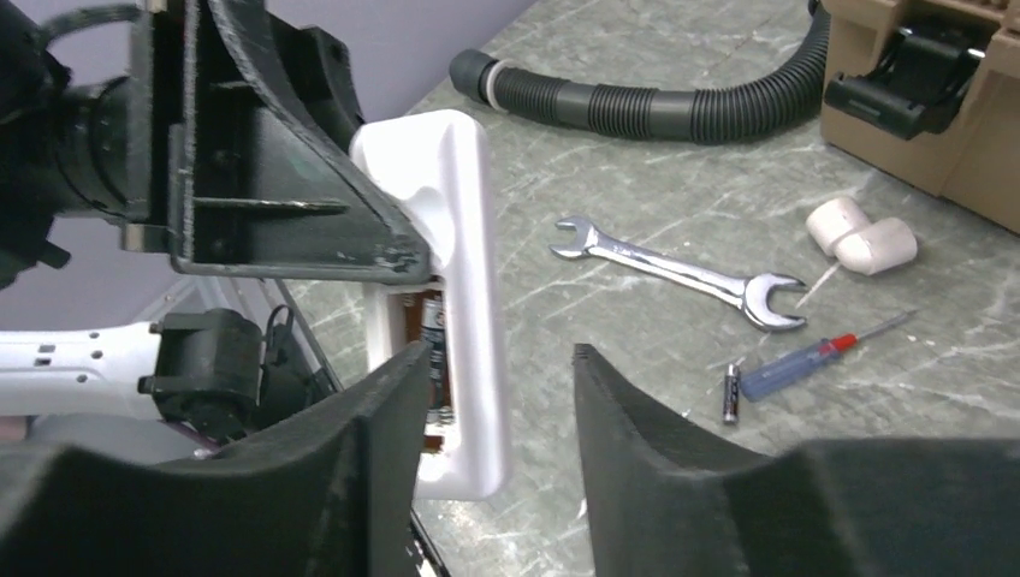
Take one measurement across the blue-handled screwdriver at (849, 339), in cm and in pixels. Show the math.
Real size ≈ 13.4 cm
Edge pixels: (742, 391), (912, 310)
Apparent size = √((912 - 742)² + (391 - 310)²) = 188 px
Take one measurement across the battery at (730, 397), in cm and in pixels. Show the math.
Real size ≈ 4.4 cm
Edge pixels: (730, 423), (732, 363)
Apparent size = √((732 - 730)² + (423 - 363)²) = 60 px
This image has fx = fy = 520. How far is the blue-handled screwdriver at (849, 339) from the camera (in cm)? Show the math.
Depth = focal length × real size / apparent size = 520 × 13.4 / 188 = 37.1 cm
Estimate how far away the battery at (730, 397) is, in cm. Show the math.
Depth = focal length × real size / apparent size = 520 × 4.4 / 60 = 38.1 cm
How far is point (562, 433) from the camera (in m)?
0.414
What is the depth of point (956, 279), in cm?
36.7
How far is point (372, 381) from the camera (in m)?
0.109
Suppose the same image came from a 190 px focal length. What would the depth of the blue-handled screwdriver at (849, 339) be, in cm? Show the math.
Depth = focal length × real size / apparent size = 190 × 13.4 / 188 = 13.5 cm
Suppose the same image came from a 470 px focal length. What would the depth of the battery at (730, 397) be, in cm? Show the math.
Depth = focal length × real size / apparent size = 470 × 4.4 / 60 = 34.5 cm
